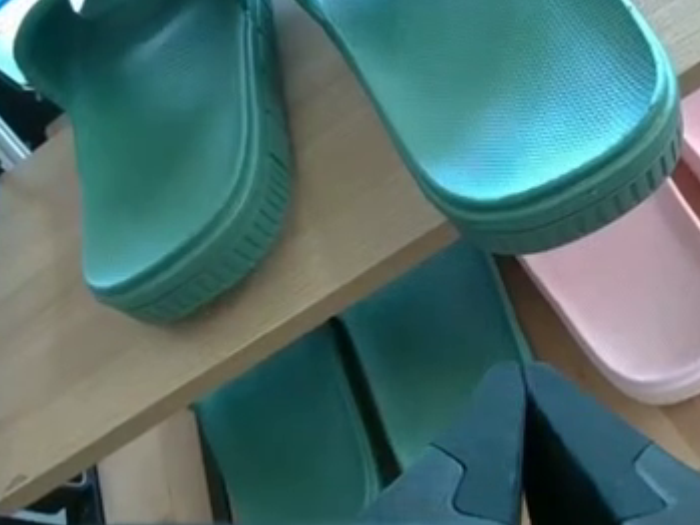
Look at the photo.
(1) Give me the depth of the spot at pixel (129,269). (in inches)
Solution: ~9.4 in.
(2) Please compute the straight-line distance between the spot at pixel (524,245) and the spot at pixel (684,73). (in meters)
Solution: ~0.082 m.
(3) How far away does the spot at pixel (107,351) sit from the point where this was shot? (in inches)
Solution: ~10.4 in.
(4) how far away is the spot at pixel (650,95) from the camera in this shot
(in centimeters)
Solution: ~15.9 cm.
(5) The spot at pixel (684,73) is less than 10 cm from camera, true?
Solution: No.
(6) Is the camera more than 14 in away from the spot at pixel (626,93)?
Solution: No.
